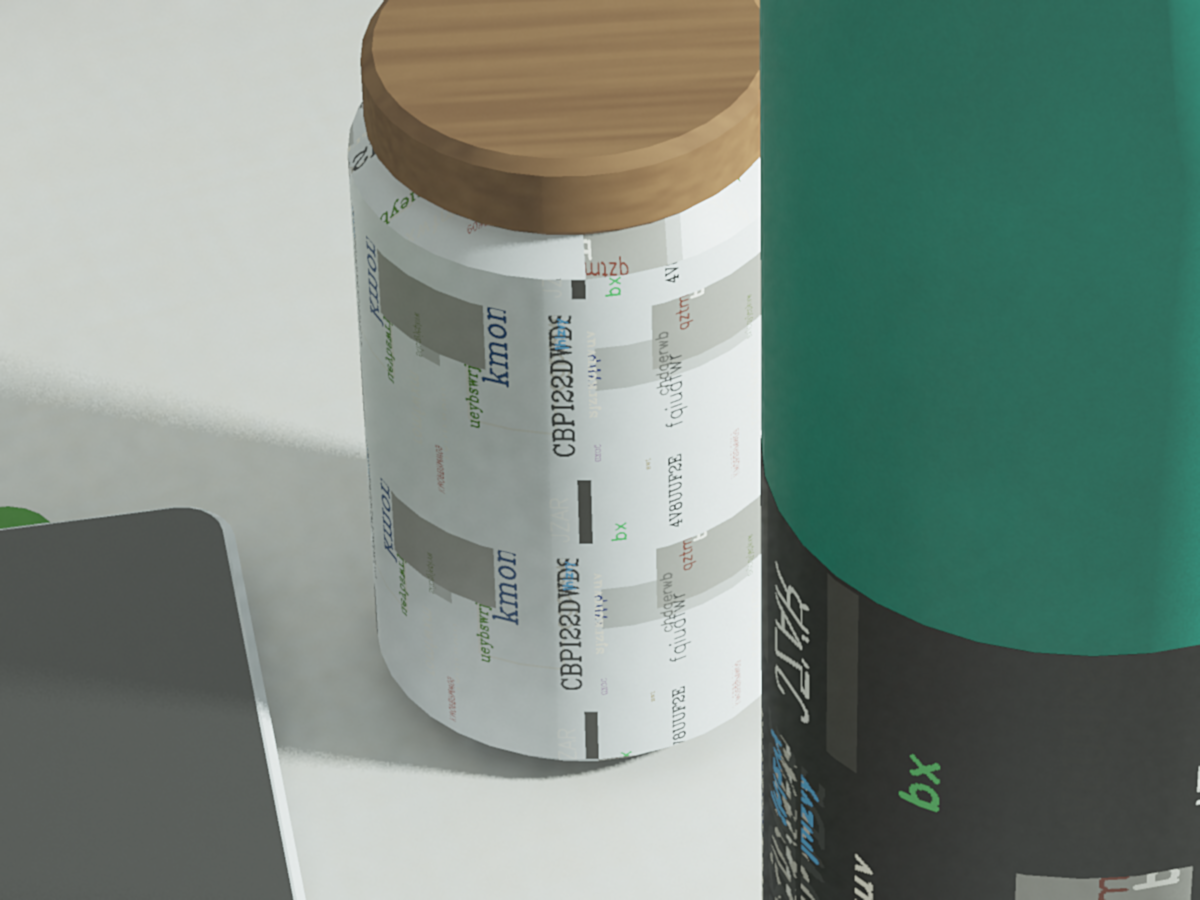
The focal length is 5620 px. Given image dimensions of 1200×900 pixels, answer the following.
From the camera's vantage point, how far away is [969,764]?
755 mm

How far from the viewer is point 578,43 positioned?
0.891 metres

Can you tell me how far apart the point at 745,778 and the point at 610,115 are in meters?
0.131

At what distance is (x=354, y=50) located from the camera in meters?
1.109

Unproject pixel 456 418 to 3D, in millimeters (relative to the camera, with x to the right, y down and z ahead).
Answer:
(-23, -5, 902)

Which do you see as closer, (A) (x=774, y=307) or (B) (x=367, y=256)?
(A) (x=774, y=307)

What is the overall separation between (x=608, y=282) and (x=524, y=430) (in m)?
0.033

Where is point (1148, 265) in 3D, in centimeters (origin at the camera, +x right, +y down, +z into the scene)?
(6.8, -2.3, 69.6)

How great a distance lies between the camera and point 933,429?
28.39 inches

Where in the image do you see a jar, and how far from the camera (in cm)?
(563, 364), 88.8 cm

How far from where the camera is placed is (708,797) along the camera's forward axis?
0.943m

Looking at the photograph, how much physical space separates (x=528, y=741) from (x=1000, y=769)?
0.199m

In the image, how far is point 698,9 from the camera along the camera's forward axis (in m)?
0.897

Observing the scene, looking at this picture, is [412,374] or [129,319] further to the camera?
[129,319]

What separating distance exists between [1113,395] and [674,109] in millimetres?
181

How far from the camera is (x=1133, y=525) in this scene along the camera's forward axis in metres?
0.723

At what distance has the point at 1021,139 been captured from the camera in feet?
2.260

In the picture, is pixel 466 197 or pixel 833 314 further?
pixel 466 197
